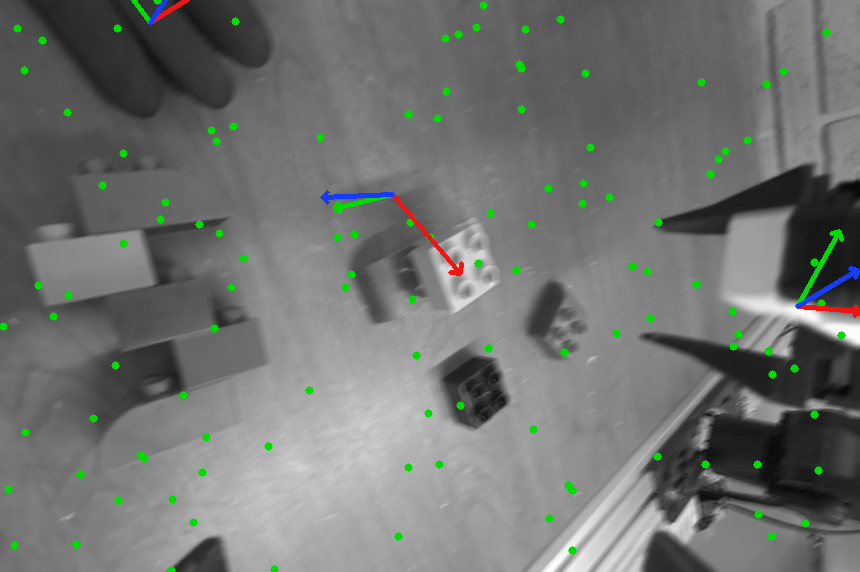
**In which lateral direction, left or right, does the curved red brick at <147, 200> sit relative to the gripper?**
left

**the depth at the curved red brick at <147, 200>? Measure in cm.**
~15.4 cm

